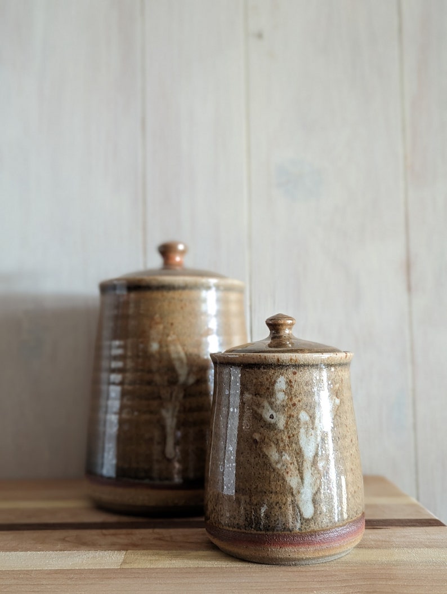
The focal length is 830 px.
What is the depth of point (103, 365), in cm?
72.8
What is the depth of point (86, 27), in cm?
85.9
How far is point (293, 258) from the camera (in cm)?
84.2
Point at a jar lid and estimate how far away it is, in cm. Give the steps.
Pixel: (170, 274)
Edge pixels: (99, 284), (241, 282)
Size in the image = √((241 − 99)² + (284 − 282)²) = 142 px
Real size ≈ 12.1 cm
Distance from the camera = focal length × real size ÷ size in the image = 830 × 12.1 ÷ 142 = 70.7 cm
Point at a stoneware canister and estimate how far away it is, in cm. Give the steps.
Pixel: (158, 384)
Edge pixels: (134, 510), (182, 244)
Size in the image = √((182 − 134)² + (510 − 244)²) = 270 px
Real size ≈ 22.7 cm
Distance from the camera = focal length × real size ÷ size in the image = 830 × 22.7 ÷ 270 = 69.8 cm
